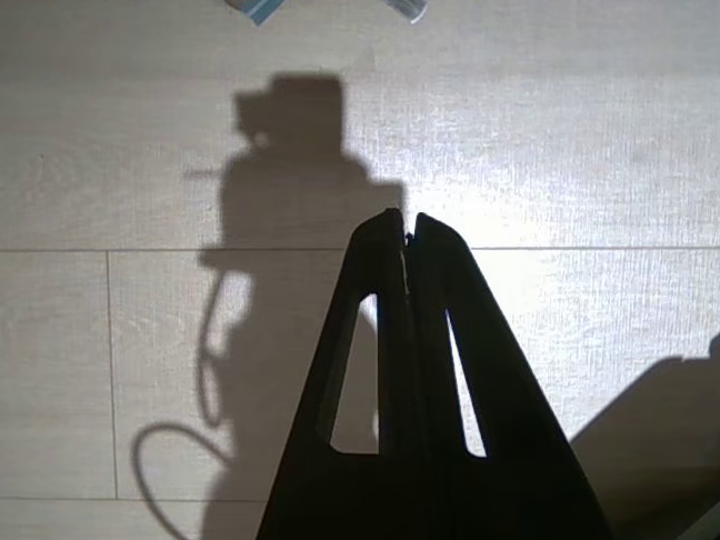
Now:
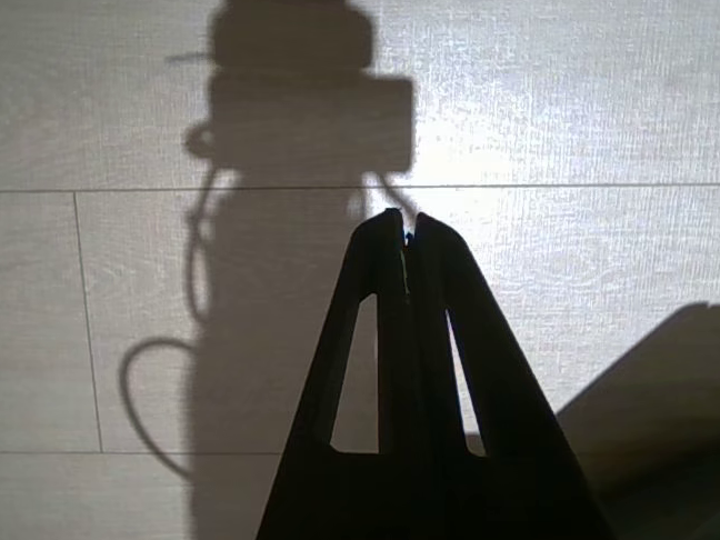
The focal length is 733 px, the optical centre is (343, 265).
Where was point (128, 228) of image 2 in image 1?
[153, 284]
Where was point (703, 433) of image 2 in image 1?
[687, 484]
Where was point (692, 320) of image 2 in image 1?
[668, 373]
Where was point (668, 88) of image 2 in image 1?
[633, 163]
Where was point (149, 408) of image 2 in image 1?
[163, 455]
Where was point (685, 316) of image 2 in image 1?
[661, 369]
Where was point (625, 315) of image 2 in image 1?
[606, 368]
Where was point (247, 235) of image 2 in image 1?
[260, 291]
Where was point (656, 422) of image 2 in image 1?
[641, 473]
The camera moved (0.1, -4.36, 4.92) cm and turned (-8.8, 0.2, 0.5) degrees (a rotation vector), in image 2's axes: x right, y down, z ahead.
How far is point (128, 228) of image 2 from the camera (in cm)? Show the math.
Match in image 1: (153, 284)
Lens distortion: small
Without the rotation = (153, 284) rotated by (8.8, -0.2, -0.5) degrees = (148, 173)
Shift in y = 173 - 228 = -55 px
Pixels from centre = 173 - 265 = -92 px
Depth = (focal length × move down - pixels from centre × move ahead) / shift = (733 × (-4.36) - (-92) × 4.92) / (-55) = (-3195.88 - (-452.64)) / (-55) = -2743.24 / (-55) = 49.9 cm
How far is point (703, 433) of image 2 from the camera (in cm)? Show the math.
Match in image 1: (687, 484)
Lens distortion: small
Without the rotation = (687, 484) rotated by (8.8, -0.2, -0.5) degrees = (674, 363)
Shift in y = 363 - 433 = -70 px
Pixels from centre = 363 - 265 = 98 px
Depth = (focal length × move down - pixels from centre × move ahead) / shift = (733 × (-4.36) - 98 × 4.92) / (-70) = (-3195.88 - 482.16) / (-70) = -3678.04 / (-70) = 52.5 cm
